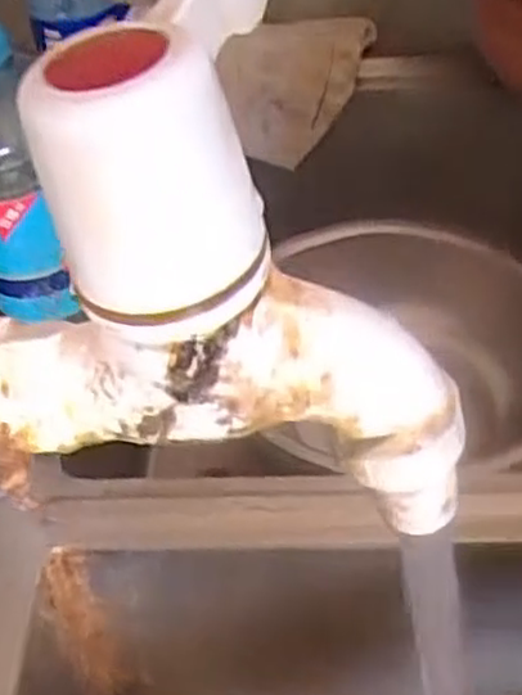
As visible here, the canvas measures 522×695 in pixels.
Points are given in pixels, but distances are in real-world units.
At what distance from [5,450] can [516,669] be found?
0.621 m

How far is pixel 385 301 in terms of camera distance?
929mm

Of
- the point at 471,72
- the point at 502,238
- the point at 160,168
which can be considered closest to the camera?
the point at 160,168

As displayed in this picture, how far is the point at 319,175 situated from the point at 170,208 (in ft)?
2.994

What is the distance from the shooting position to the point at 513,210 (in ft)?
3.432

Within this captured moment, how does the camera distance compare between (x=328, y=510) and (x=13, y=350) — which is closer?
(x=13, y=350)

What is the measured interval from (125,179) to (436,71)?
0.869 m

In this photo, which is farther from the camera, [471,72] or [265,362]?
[471,72]

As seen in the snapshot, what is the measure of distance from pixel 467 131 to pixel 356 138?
118 millimetres

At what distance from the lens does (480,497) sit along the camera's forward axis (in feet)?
1.830

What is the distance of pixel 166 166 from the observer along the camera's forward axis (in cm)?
10.7

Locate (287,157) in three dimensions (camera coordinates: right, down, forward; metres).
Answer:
(0.028, -0.202, 0.958)

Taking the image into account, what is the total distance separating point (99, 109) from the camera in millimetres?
101

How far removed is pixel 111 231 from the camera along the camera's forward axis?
0.109m

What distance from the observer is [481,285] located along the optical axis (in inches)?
36.41

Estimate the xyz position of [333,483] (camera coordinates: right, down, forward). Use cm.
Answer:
(4.6, 8.6, 56.6)

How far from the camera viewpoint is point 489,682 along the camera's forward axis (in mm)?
679

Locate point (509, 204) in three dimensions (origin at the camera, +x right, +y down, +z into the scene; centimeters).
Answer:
(28.6, -16.4, 104.3)

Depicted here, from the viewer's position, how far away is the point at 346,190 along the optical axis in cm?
102.3

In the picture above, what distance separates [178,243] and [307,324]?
28 mm

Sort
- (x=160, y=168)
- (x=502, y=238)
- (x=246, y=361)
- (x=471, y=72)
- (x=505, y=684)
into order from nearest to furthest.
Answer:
(x=160, y=168) → (x=246, y=361) → (x=505, y=684) → (x=471, y=72) → (x=502, y=238)

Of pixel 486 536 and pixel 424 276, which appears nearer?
pixel 486 536

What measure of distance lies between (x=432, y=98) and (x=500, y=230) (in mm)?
207
